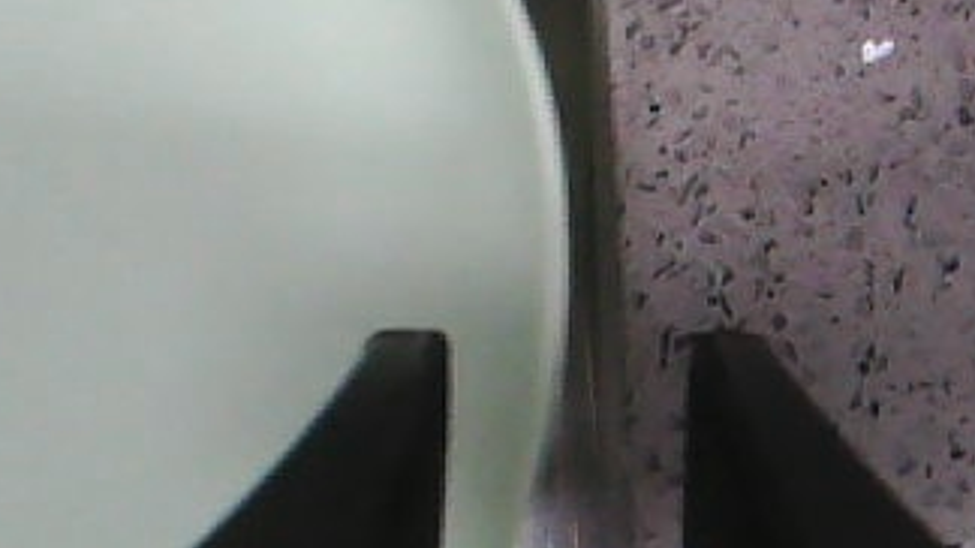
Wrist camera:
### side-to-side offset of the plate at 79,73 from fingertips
Looks like 6.9 centimeters to the left.

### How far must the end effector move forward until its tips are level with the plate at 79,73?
9.2 centimeters more.

